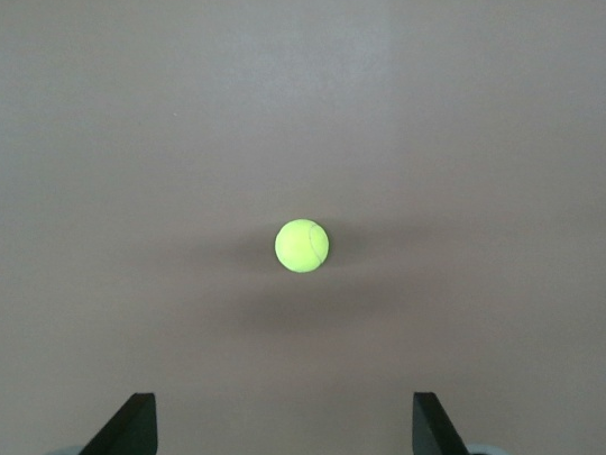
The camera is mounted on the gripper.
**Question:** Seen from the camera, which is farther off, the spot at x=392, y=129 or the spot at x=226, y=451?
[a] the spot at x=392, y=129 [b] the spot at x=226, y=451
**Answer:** [b] the spot at x=226, y=451

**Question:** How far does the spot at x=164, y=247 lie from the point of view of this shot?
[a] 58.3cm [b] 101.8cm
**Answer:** [a] 58.3cm

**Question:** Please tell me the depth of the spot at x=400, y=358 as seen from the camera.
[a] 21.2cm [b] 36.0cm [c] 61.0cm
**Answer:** [c] 61.0cm

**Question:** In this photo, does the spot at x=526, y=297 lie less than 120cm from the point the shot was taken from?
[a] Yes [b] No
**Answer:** [a] Yes

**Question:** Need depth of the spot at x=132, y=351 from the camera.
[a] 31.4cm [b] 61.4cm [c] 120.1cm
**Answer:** [b] 61.4cm

